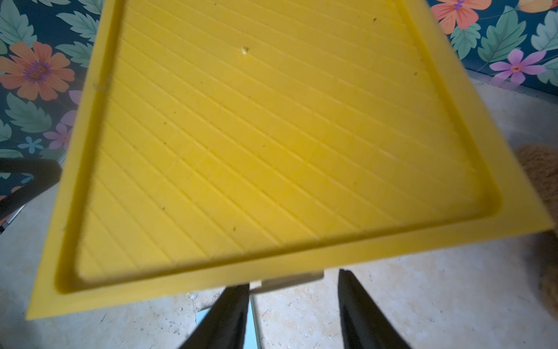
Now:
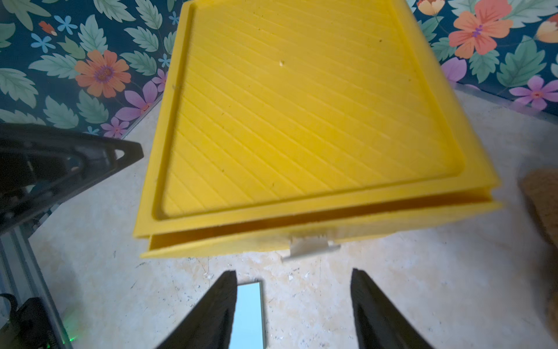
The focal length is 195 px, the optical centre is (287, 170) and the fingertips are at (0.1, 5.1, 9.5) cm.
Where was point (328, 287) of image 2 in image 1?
[324, 290]
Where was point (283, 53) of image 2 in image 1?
[247, 36]
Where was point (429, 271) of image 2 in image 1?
[426, 261]
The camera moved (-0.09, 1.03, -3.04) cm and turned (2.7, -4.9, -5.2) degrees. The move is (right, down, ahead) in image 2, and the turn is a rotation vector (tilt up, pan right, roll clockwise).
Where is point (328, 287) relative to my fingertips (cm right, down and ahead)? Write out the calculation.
Same point in image 1: (324, 290)
Lens distortion: small
Corrected for the turn = (324, 290) rotated by (-2.7, 4.9, 5.2) degrees = (331, 309)
Disparity in y = 309 - 287 = 22 px
Pixels from centre = 309 - 170 = 139 px
Depth = (focal length * move down - pixels from centre * move ahead) / disparity = (195 * 1.03 - 139 * (-3.04)) / 22 = (200.85 - (-422.56)) / 22 = 623.41 / 22 = 28.3 cm
Right of the camera ≈ 5.9 cm
Down from the camera ≈ 15.8 cm
Offset = (right, down, depth) - fingertips = (5.9, 15.8, 28.3) - (0.1, 5.1, 9.5) = (5.8, 10.7, 18.8) cm
Would the fingertips close on that exact spot? no
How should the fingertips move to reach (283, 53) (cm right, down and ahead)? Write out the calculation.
Same point in image 1: (247, 36)
Lens distortion: small
Corrected for the turn = (247, 36) rotated by (-2.7, 4.9, 5.2) degrees = (276, 48)
Disparity in x = 276 - 283 = -7 px, too small to triangulate
Depth by eye ≈ 13.7 cm
Right of the camera ≈ -0.3 cm
Down from the camera ≈ -7.7 cm
Offset = (right, down, depth) - fingertips = (-0.3, -7.7, 13.7) - (0.1, 5.1, 9.5) = (-0.4, -12.8, 4.2) cm
Would the fingertips close on that exact spot? no
